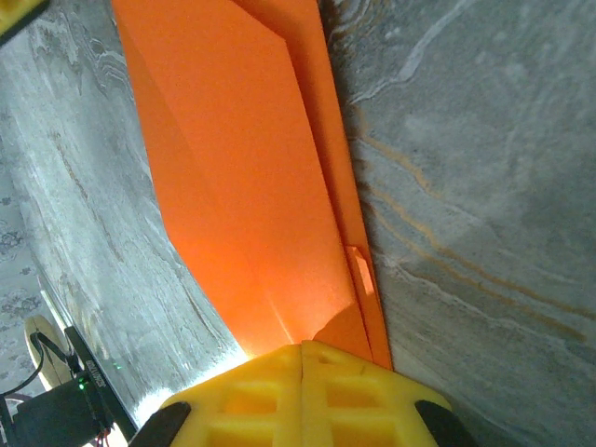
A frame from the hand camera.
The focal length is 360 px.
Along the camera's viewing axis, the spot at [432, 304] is 0.064 m out.
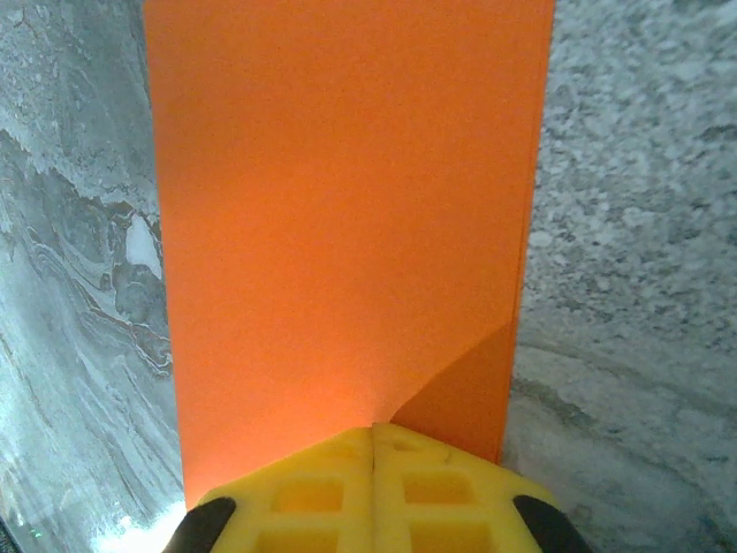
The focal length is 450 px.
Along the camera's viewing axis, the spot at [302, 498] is 0.072 m out.
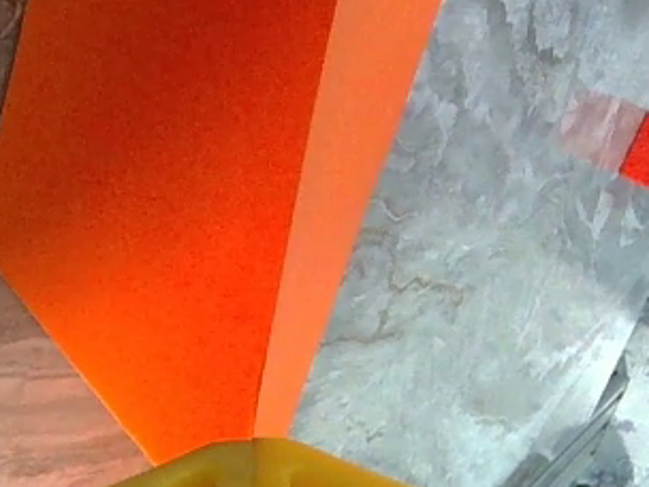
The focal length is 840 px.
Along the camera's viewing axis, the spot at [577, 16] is 0.244 m out.
